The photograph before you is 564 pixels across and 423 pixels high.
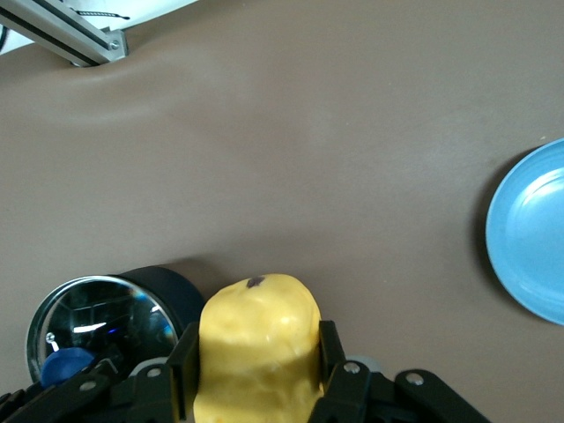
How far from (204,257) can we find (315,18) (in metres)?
0.319

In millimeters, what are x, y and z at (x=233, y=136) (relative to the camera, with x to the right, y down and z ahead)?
(-62, -94, 419)

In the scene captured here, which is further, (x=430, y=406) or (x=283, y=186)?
(x=283, y=186)

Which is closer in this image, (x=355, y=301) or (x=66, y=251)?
(x=355, y=301)

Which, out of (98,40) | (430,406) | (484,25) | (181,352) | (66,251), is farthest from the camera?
(66,251)

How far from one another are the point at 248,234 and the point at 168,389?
12.49 inches

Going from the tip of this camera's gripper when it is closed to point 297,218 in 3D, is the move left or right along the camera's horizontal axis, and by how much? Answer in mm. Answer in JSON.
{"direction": "right", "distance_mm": 27}

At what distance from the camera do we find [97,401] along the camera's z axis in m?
0.102

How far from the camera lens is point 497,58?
14.53 inches

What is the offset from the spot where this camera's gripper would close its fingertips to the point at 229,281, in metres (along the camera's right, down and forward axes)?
(-0.057, 0.026, 0.261)

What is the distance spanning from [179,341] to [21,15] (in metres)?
0.370

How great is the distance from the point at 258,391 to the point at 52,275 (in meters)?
0.452

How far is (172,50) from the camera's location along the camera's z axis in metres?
0.431

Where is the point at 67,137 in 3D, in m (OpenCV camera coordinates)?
(-0.291, -0.101, 0.454)

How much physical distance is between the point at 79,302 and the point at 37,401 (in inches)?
12.37

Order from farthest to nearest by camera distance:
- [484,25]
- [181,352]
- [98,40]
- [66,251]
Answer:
[66,251] > [98,40] > [484,25] > [181,352]

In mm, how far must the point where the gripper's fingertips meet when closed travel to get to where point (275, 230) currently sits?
253

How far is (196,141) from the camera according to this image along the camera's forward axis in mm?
428

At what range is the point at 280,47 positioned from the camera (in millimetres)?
408

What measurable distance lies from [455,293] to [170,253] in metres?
0.345

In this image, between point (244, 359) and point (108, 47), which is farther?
point (108, 47)

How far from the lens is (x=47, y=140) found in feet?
1.504

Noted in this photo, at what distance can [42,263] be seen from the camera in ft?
1.525

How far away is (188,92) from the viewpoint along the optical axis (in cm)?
42.8

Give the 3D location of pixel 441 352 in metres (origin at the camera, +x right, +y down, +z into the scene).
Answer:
(0.178, 0.159, 0.385)

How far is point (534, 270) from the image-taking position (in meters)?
0.362

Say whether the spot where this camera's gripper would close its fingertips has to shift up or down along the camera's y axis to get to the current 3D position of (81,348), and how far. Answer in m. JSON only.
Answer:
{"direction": "down", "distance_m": 0.085}
